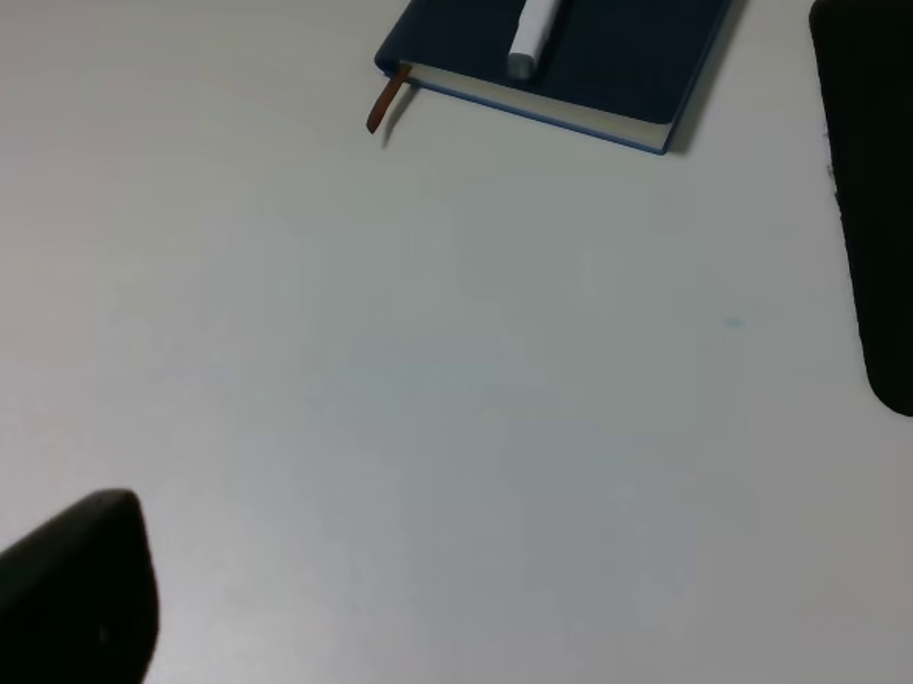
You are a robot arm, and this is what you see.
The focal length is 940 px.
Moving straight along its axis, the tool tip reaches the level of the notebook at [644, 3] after 16.0 inches.
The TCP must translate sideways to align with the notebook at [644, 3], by 2.7 inches right.
